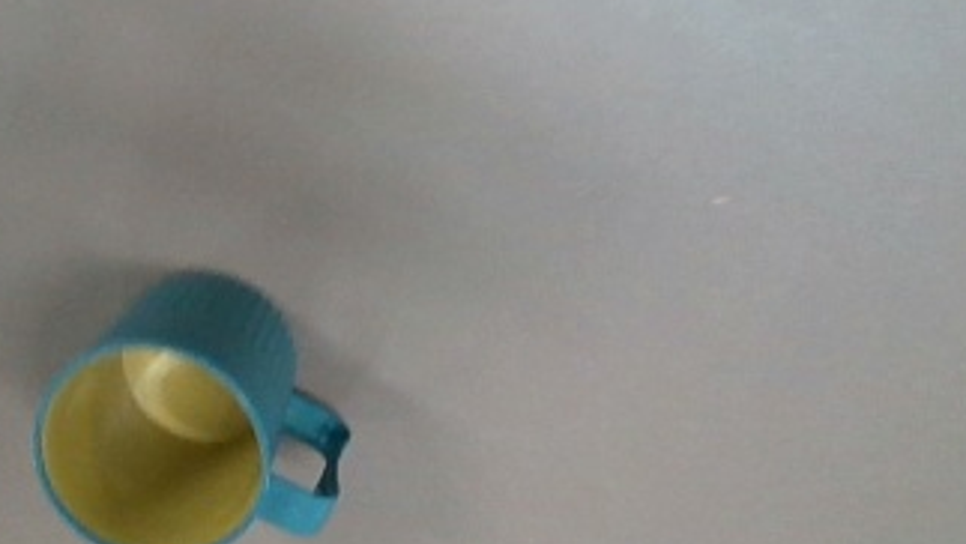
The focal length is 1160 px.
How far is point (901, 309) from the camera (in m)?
0.44
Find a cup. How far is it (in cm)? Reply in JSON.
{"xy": [162, 425], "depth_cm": 48.4}
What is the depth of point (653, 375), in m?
0.46
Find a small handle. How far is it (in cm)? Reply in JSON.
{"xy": [300, 509], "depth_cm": 40.2}
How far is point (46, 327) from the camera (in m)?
0.48
